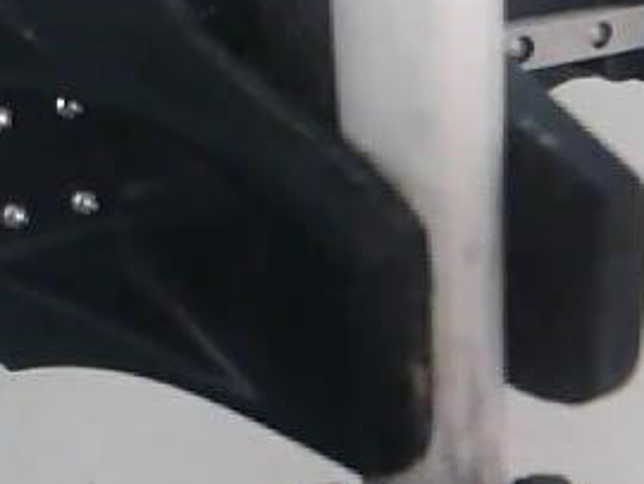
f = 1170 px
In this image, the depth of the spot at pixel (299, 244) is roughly 3.7 in.
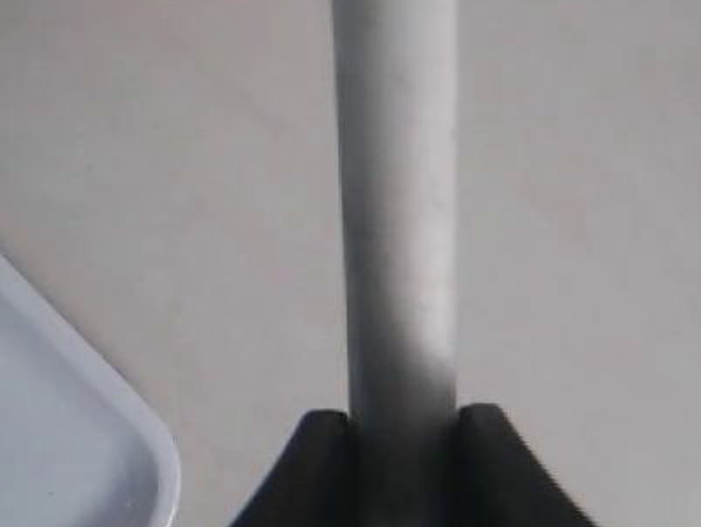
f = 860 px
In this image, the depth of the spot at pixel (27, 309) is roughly 10.1 in.
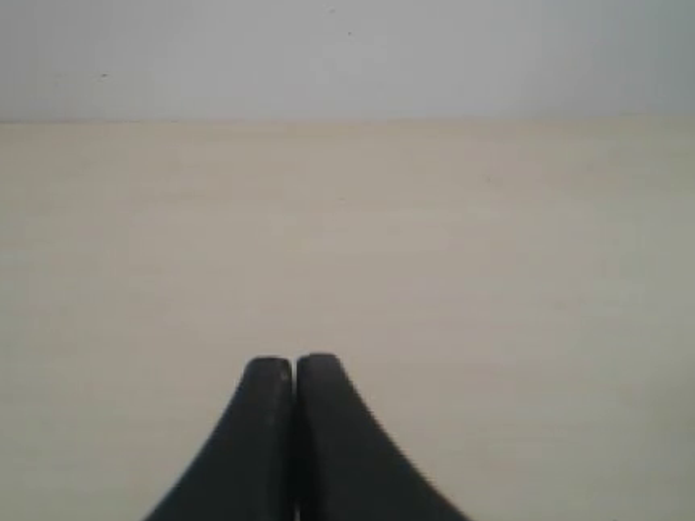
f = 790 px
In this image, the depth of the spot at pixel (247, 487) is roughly 3.3 in.
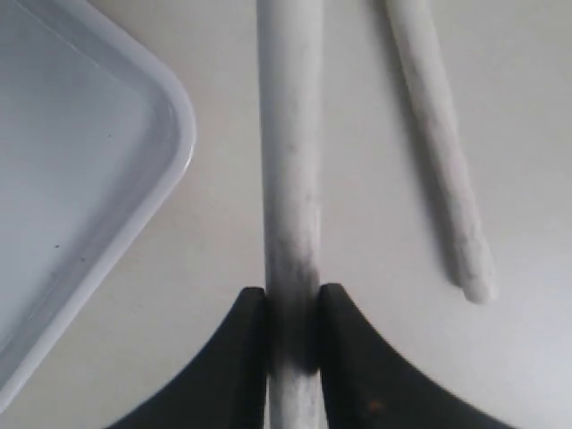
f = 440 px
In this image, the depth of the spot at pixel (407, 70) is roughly 6.7 in.
